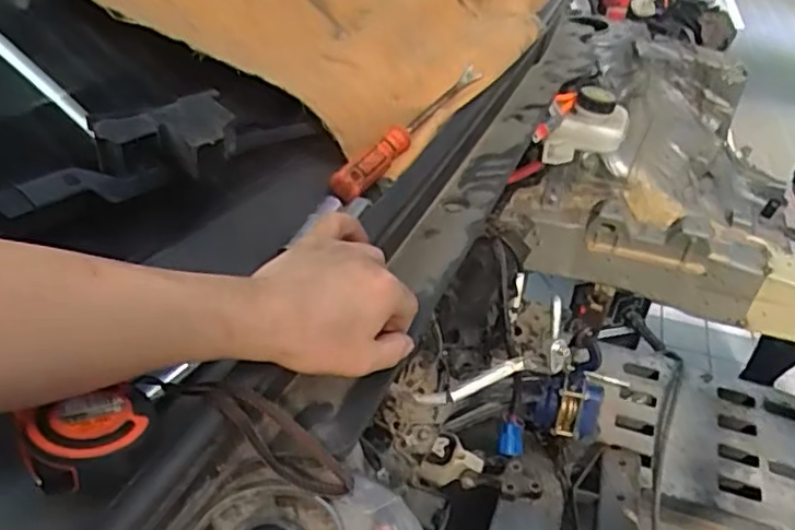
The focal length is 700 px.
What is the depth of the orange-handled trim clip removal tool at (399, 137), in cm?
68.0
